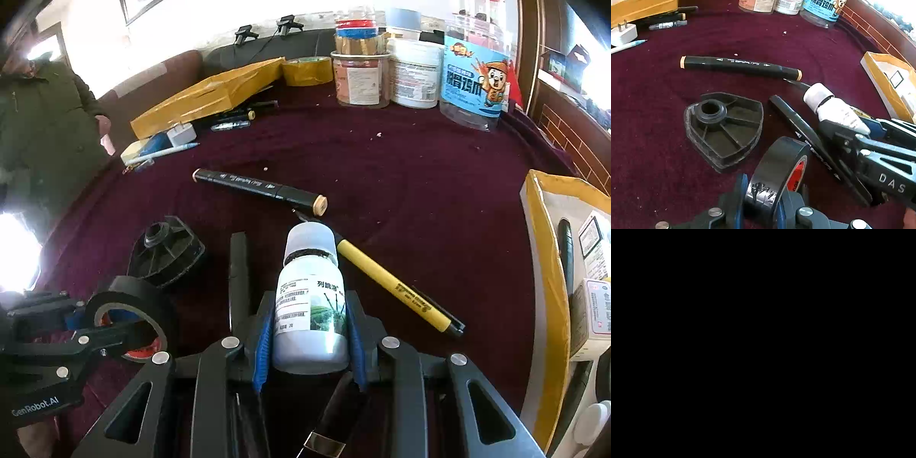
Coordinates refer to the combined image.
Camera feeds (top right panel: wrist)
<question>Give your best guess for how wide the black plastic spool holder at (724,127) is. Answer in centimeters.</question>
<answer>6.4 centimeters</answer>
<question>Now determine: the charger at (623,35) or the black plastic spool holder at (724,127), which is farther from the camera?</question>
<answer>The charger</answer>
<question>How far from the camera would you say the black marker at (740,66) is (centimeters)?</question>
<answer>18.8 centimeters</answer>
